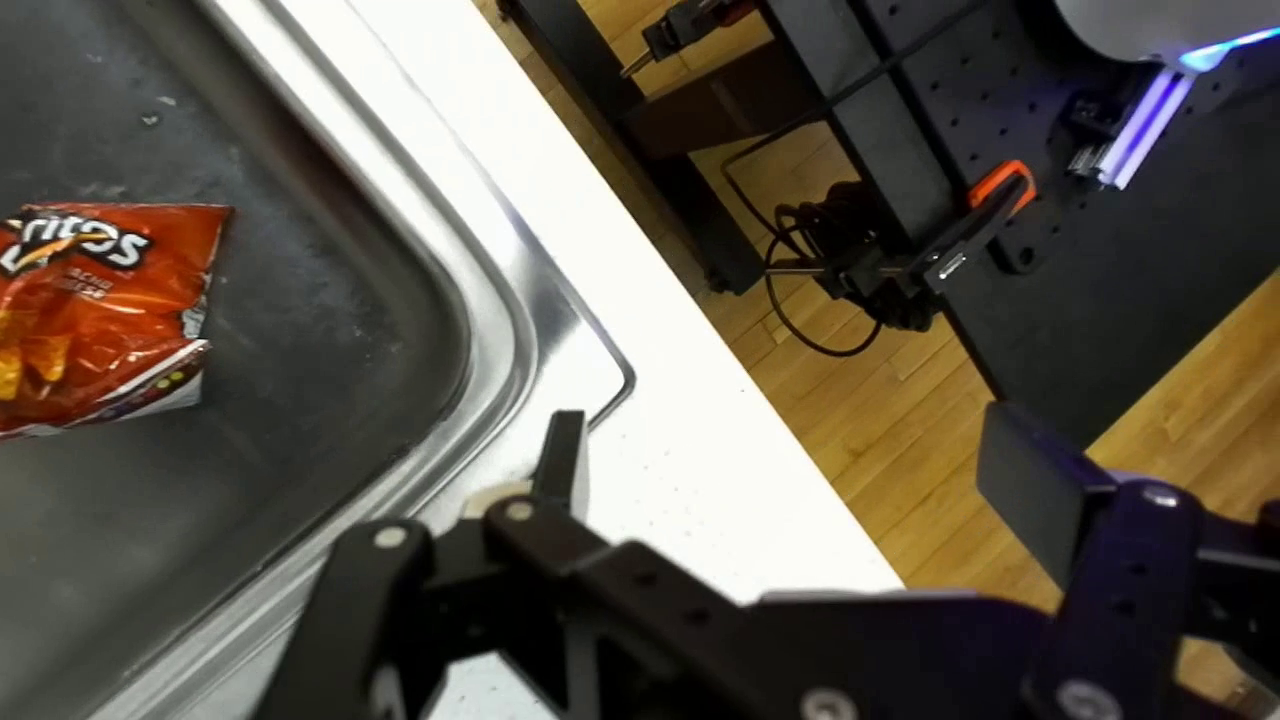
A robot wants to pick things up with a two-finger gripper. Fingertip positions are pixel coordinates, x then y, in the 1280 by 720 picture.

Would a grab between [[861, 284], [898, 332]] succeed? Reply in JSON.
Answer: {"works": false, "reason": "misses"}

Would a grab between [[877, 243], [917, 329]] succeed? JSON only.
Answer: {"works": false, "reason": "off_balance"}

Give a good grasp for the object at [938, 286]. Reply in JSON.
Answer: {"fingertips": [[941, 190], [984, 272]]}

